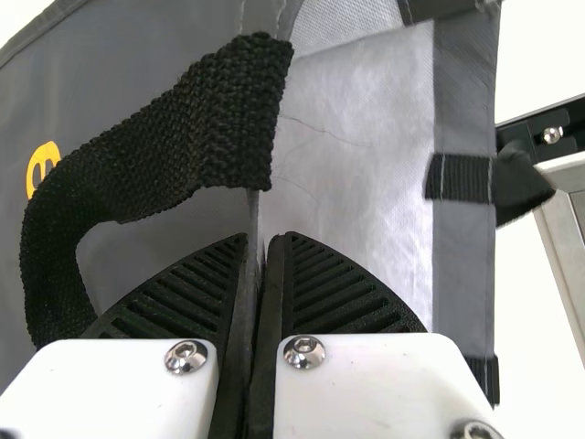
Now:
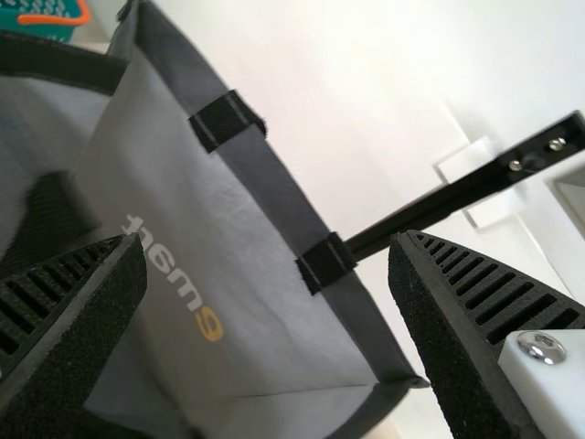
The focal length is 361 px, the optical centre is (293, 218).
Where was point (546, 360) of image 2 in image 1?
on the gripper
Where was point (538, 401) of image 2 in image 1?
on the gripper
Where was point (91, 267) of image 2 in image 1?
on the gripper
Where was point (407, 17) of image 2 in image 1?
out of view
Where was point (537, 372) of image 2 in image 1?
on the gripper
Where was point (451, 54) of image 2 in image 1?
out of view
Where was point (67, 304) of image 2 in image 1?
on the gripper
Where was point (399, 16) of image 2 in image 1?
out of view
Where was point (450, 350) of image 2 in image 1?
on the gripper
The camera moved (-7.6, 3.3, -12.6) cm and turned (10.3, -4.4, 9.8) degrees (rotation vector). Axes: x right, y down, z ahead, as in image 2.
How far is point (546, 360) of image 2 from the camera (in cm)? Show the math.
Match in image 1: it moves with the camera, so can't triangulate
Depth ≈ 5.9 cm
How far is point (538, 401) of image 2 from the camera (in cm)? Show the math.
Match in image 1: it moves with the camera, so can't triangulate
Depth ≈ 5.5 cm
